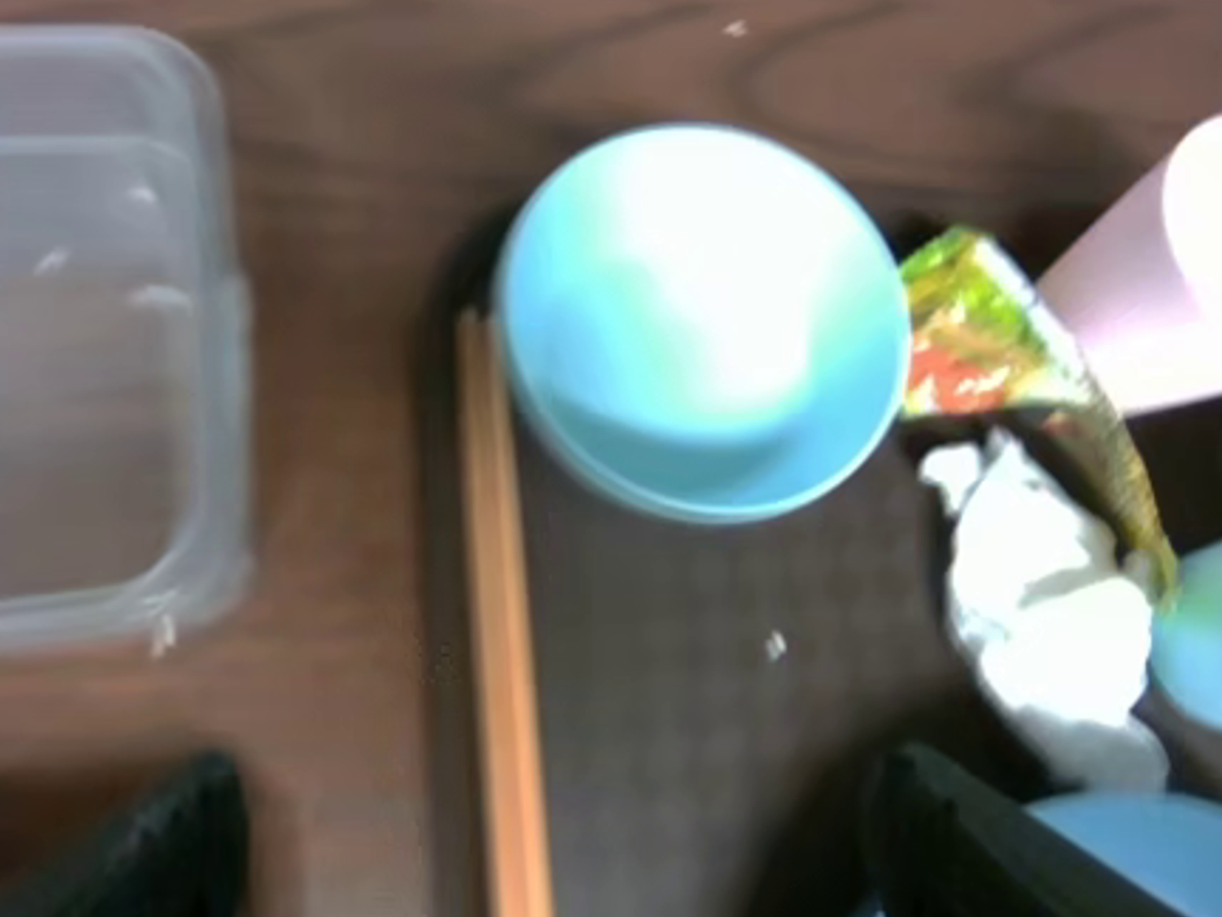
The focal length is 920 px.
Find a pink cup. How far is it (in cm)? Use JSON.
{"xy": [1164, 290], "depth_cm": 25.4}
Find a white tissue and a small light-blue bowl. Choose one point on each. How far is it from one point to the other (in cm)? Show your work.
White tissue: pixel (1050, 612), depth ≈ 28.0 cm
Small light-blue bowl: pixel (700, 287), depth ≈ 30.7 cm
Difference in the image plane ≈ 14.7 cm
Depth difference = 30.7 - 28.0 = 2.7 cm
Distance = √(difference in the image plane² + depth difference²) = √(14.7² + 2.7²) = 14.9 cm
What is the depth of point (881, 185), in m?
0.34
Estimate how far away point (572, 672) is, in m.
0.28
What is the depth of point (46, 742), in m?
0.25
